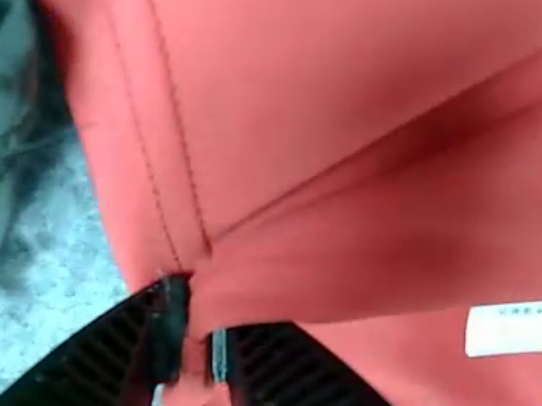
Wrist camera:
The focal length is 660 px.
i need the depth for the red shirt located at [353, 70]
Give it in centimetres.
11.0
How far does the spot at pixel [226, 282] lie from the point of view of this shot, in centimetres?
12.0
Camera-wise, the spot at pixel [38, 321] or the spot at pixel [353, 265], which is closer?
spot at pixel [353, 265]
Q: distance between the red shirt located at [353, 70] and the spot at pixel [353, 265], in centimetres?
3.5
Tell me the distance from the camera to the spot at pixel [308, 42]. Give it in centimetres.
10.8
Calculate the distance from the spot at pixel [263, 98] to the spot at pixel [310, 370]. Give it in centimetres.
4.5
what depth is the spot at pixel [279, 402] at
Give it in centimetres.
9.4
